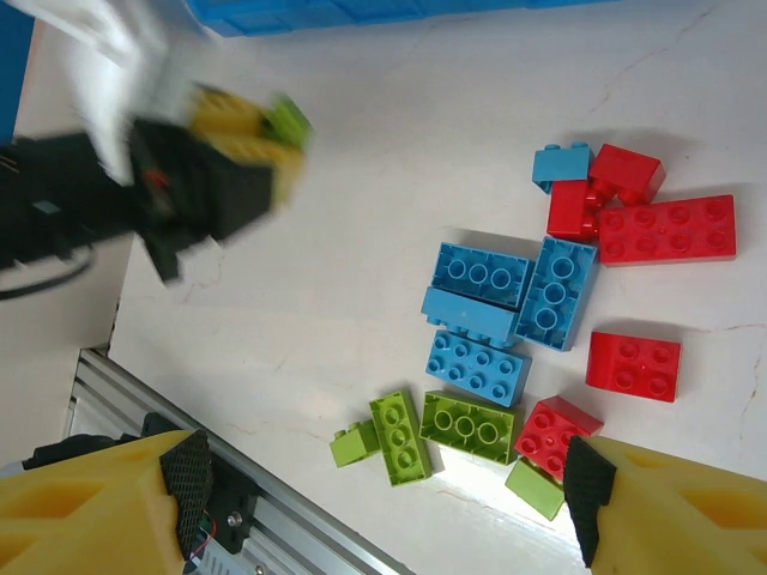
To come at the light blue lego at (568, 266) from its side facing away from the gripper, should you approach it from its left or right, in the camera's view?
right
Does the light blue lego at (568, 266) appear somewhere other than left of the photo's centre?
yes
